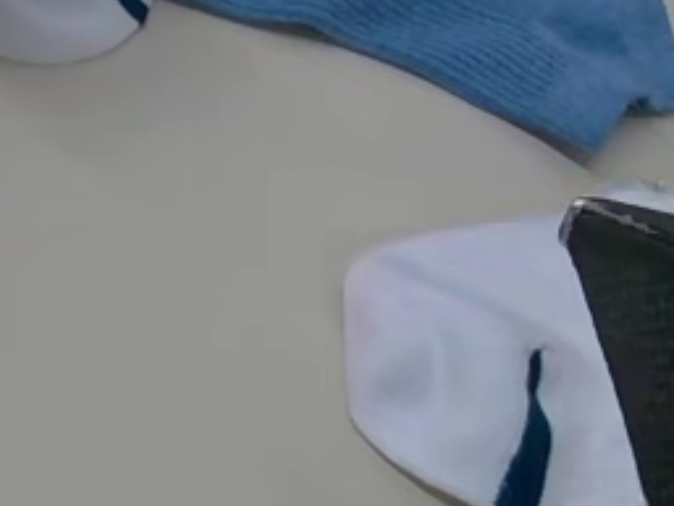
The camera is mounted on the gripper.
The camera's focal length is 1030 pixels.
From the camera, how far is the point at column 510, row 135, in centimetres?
Approximately 29.5 centimetres.
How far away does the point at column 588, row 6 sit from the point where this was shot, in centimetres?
Depth: 32.8 centimetres.
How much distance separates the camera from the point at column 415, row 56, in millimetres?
About 298 millimetres.
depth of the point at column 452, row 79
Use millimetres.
The depth is 297 millimetres.
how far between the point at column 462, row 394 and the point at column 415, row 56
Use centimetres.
Roughly 11.0 centimetres.
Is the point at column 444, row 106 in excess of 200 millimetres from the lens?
Yep
